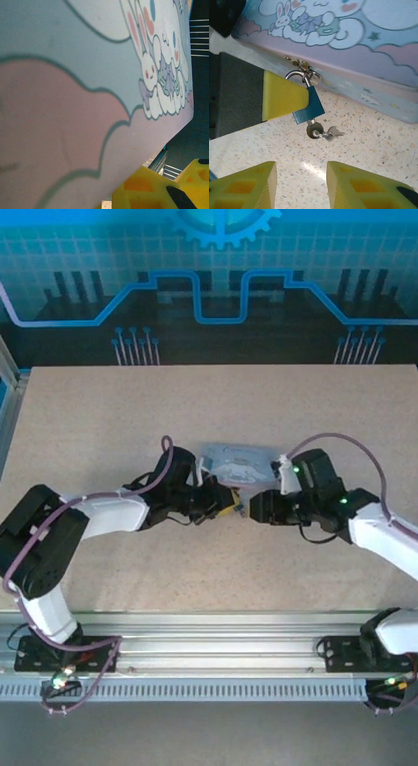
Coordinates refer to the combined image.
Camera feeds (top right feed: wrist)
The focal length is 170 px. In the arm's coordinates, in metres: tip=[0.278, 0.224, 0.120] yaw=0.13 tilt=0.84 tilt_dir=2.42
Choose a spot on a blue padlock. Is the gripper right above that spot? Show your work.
Blue padlock: at (310, 112)
Going straight down, the gripper lands at: (363, 149)
Gap right in the image ≈ -0.015 m
Gap up in the image ≈ 0.034 m
Image right, in the arm's axes = (cos(yaw), sin(yaw)) = (cos(0.13), sin(0.13)) = (0.992, 0.130)
Image up, in the arm's axes = (-sin(yaw), cos(yaw)) = (-0.130, 0.992)
Move = gap right × image right + gap up × image up = -0.015 × (0.992, 0.130) + 0.034 × (-0.130, 0.992) = (-0.019, 0.032) m
Target = tip + move = (0.278, 0.224) + (-0.019, 0.032) = (0.259, 0.256) m
Length of the move = √((-0.019)² + 0.032²) = 0.037 m
Lined up (within 0.02 m)? 0.037 ≥ 0.02, so no
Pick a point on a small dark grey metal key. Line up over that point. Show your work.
Small dark grey metal key: at (316, 129)
Going straight down, the gripper lands at: (363, 149)
Gap right in the image ≈ -0.015 m
Gap up in the image ≈ 0.021 m
Image right, in the arm's axes = (cos(yaw), sin(yaw)) = (cos(0.13), sin(0.13)) = (0.992, 0.130)
Image up, in the arm's axes = (-sin(yaw), cos(yaw)) = (-0.130, 0.992)
Move = gap right × image right + gap up × image up = -0.015 × (0.992, 0.130) + 0.021 × (-0.130, 0.992) = (-0.018, 0.019) m
Target = tip + move = (0.278, 0.224) + (-0.018, 0.019) = (0.260, 0.243) m
Length of the move = √((-0.018)² + 0.019²) = 0.026 m
Already lined up (within 0.02 m)? 0.026 ≥ 0.02, so no
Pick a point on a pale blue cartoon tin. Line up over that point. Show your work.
Pale blue cartoon tin: at (368, 52)
Going straight down, the gripper lands at: (363, 149)
Gap right in the image ≈ 0.036 m
Gap up in the image ≈ 0.061 m
Image right, in the arm's axes = (cos(yaw), sin(yaw)) = (cos(0.13), sin(0.13)) = (0.992, 0.130)
Image up, in the arm's axes = (-sin(yaw), cos(yaw)) = (-0.130, 0.992)
Move = gap right × image right + gap up × image up = 0.036 × (0.992, 0.130) + 0.061 × (-0.130, 0.992) = (0.028, 0.065) m
Target = tip + move = (0.278, 0.224) + (0.028, 0.065) = (0.306, 0.289) m
Length of the move = √(0.028² + 0.065²) = 0.071 m
Already lined up (within 0.02 m)? 0.071 ≥ 0.02, so no
